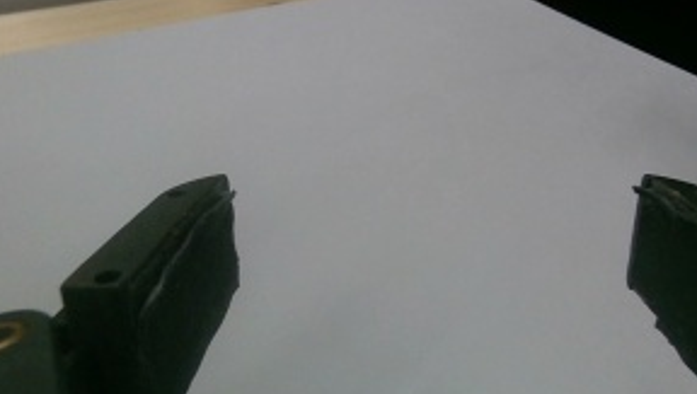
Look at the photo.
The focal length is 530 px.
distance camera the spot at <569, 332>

23.9 centimetres.

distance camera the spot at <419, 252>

26.4 centimetres.

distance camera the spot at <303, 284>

24.0 centimetres.

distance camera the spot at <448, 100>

38.2 centimetres.

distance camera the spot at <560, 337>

23.6 centimetres.

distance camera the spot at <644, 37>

80.2 centimetres.

